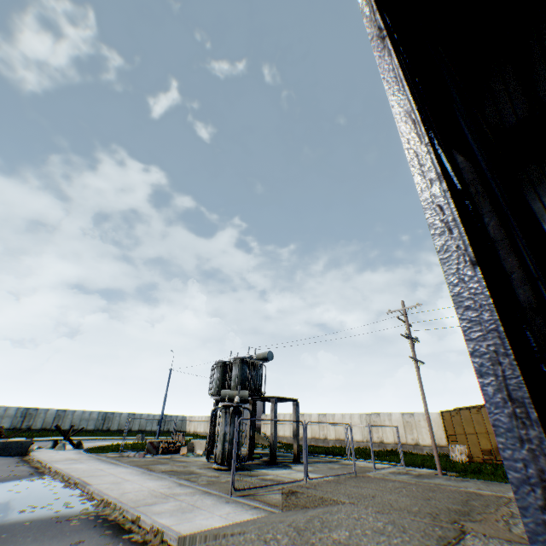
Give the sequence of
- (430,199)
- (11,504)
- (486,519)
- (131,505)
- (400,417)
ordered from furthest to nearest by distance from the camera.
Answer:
1. (400,417)
2. (11,504)
3. (131,505)
4. (486,519)
5. (430,199)

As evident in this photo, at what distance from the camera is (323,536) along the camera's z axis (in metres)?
4.16

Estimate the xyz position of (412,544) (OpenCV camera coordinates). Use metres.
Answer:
(2.02, 3.93, 3.95)

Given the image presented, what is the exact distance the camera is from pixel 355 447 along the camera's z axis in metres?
28.5

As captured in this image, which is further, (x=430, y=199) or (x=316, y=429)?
(x=316, y=429)

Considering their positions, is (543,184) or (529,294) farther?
(543,184)

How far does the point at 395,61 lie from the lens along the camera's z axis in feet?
11.0

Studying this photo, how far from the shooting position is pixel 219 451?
45.0ft

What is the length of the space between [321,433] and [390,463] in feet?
59.3

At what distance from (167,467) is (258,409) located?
33143mm

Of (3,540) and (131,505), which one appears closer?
(3,540)

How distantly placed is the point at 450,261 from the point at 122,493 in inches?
437

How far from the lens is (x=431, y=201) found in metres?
2.34

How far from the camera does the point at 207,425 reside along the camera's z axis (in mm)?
51406

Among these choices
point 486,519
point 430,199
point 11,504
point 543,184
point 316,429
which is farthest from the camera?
point 316,429

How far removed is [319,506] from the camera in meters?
6.56

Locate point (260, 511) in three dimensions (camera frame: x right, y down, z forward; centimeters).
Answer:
(-32, 619, 709)

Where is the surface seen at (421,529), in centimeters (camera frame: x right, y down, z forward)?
(250, 430, 458)

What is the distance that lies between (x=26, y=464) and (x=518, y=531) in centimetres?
2055

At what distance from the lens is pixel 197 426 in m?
53.4

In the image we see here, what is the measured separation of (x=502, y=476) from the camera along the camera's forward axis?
47.4 ft

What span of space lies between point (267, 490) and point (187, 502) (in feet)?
9.79

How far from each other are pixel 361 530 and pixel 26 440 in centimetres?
2398
